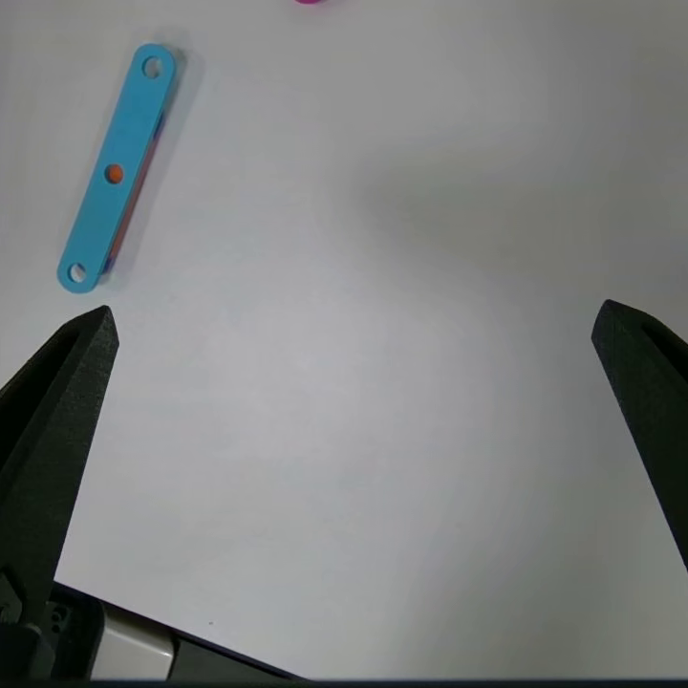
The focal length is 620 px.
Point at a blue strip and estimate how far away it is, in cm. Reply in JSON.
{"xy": [143, 94], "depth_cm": 27.9}
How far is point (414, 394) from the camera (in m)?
0.297
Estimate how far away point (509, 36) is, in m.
0.265
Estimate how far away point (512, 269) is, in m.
0.280
